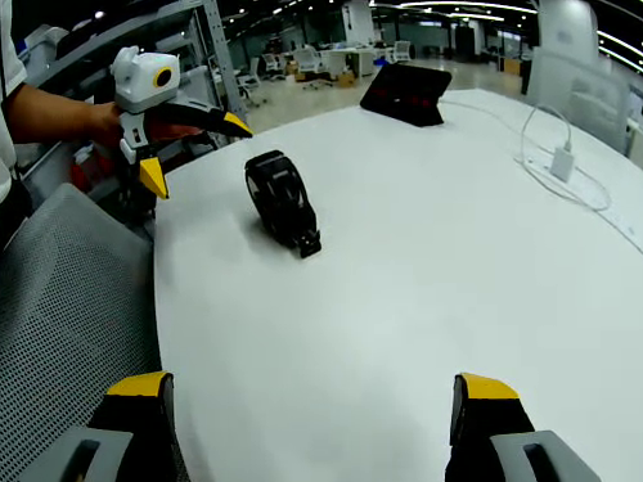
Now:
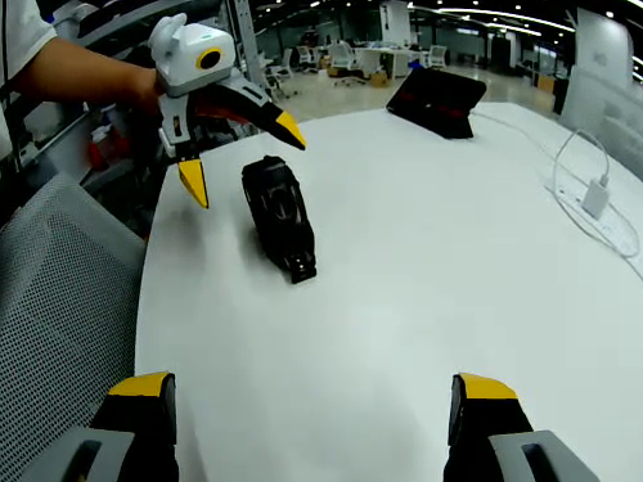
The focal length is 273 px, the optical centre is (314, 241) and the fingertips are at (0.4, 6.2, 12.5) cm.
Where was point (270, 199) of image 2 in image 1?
[276, 185]
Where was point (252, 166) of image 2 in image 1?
[254, 160]
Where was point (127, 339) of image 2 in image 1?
[148, 337]
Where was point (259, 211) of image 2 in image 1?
[264, 197]
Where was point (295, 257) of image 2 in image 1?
[300, 235]
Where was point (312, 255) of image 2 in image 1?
[316, 231]
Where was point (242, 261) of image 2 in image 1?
[248, 247]
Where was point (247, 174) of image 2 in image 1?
[250, 167]
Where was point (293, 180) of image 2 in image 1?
[293, 168]
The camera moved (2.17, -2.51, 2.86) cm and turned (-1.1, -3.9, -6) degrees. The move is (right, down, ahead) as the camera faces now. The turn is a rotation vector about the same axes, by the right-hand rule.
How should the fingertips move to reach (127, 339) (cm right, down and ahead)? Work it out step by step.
In image 1: (148, 337)
Lens distortion: too large to triangulate
Depth by eye ≈ 22.7 cm
Right of the camera ≈ -19.8 cm
Down from the camera ≈ 10.5 cm
From the fingertips = (right, down, depth) - fingertips = (-19.8, 10.5, 22.7) - (0.4, 6.2, 12.5) = (-20.2, 4.3, 10.2) cm
Would closing now pinch that exact spot? no
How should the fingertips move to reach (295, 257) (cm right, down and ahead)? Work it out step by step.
In image 1: (300, 235)
Lens distortion: small
With the camera's turn undone = (300, 235) rotated by (1.1, 3.9, 6) degrees = (320, 229)
Parallax in y = 229 - 257 = -28 px
Pixels from centre = 229 - 241 = -12 px
Depth = (focal length × move down - pixels from centre × move ahead) / parallax = (273 × (-2.51) - (-12) × 2.86) / (-28) = (-685.23 - (-34.32)) / (-28) = -650.91 / (-28) = 23.2 cm
Right of the camera = (x - centre x) × depth / focal length = (295 - 314) × 23.2 / 273 = -1.6 cm
Down from the camera = (y - centre y) × depth / focal length = (257 - 241) × 23.2 / 273 = 1.4 cm
From the fingertips = (right, down, depth) - fingertips = (-1.6, 1.4, 23.2) - (0.4, 6.2, 12.5) = (-2.0, -4.8, 10.7) cm
Would closing now pinch that exact spot? no
